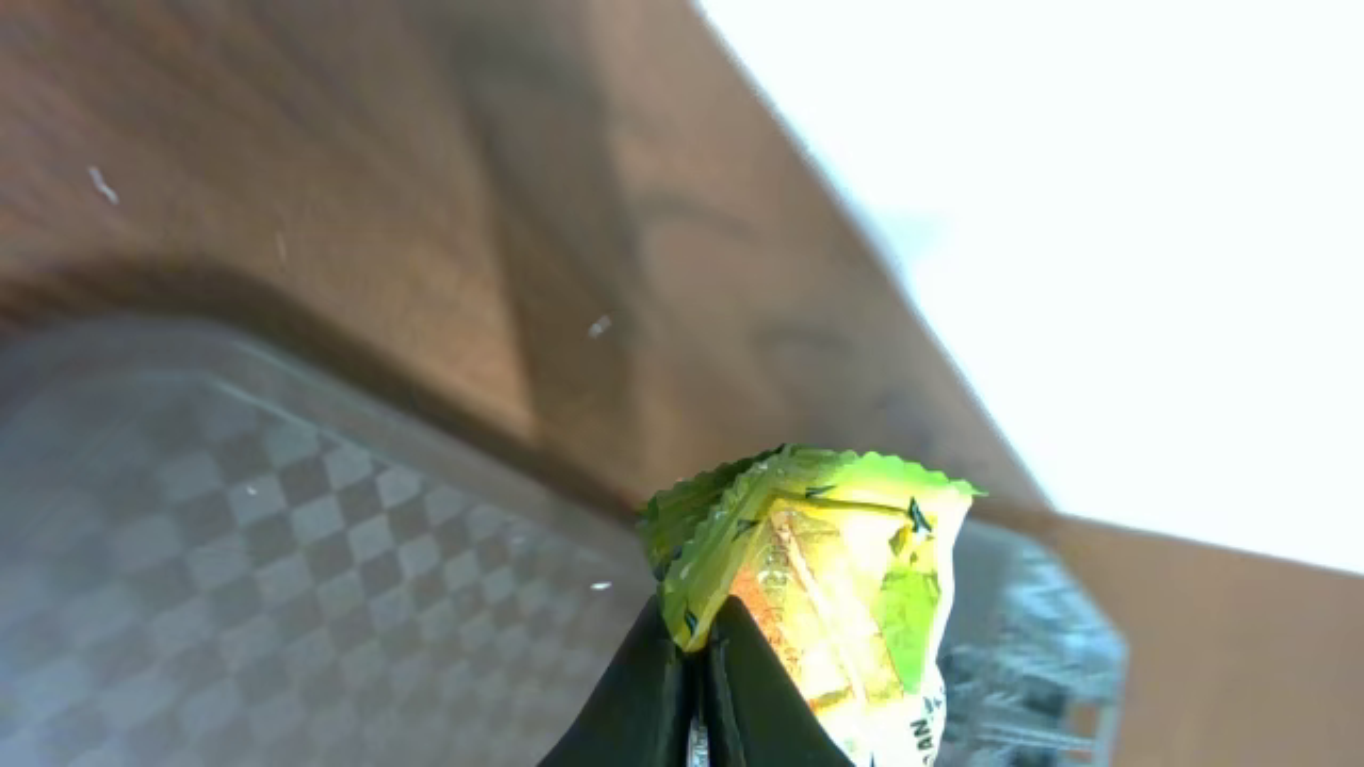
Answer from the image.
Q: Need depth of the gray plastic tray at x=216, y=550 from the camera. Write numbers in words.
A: eighteen centimetres
